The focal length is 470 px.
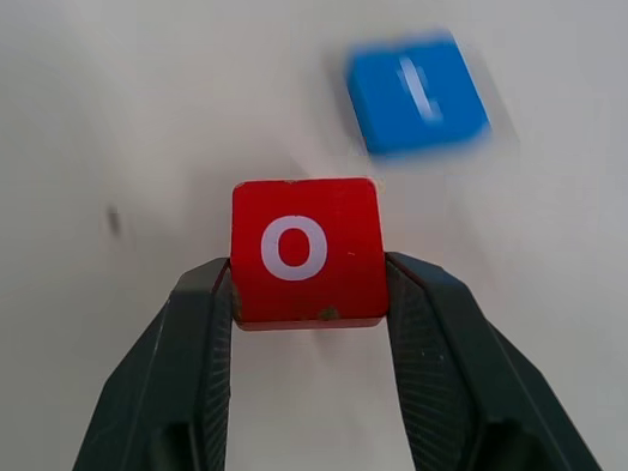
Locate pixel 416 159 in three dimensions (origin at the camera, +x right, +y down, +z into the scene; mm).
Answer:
(30, -22, 142)

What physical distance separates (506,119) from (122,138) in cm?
11.8

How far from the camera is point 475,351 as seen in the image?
0.220 ft

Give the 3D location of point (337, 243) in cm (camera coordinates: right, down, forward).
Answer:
(0.5, 0.2, 10.0)

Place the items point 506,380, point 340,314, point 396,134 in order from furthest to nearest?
point 396,134
point 340,314
point 506,380

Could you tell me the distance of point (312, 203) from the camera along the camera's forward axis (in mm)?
103

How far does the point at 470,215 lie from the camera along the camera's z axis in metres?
0.138

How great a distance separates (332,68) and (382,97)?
0.024 metres

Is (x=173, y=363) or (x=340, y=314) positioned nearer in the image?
(x=173, y=363)

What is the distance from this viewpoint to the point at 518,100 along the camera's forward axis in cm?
15.0

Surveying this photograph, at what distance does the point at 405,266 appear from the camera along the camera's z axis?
0.296 feet

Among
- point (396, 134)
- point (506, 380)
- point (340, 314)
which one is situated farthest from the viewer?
point (396, 134)

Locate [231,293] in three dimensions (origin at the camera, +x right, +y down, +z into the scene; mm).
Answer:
(-17, 12, 97)

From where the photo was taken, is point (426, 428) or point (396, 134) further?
point (396, 134)

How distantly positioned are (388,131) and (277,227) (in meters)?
0.052

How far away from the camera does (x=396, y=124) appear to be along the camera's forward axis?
13.5 centimetres

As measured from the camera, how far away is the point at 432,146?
0.136 meters

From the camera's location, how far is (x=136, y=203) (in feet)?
0.447

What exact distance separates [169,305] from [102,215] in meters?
0.073

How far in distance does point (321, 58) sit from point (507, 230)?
7.8 centimetres

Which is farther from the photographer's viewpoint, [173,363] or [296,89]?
[296,89]

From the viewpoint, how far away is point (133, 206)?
13.6cm
